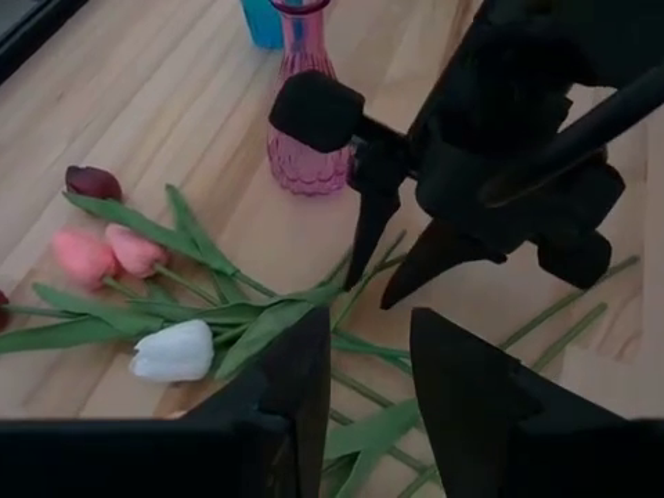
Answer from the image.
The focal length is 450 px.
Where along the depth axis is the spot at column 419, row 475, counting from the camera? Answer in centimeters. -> Approx. 25.6 centimeters
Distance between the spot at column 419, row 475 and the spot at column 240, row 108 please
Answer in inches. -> Approx. 12.7 inches
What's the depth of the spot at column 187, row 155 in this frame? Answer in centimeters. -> Approx. 37.5 centimeters
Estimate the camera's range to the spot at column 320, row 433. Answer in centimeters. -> Approx. 8.6 centimeters
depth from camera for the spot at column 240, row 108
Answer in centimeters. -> Approx. 40.2 centimeters
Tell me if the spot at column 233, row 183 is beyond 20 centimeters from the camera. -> Yes
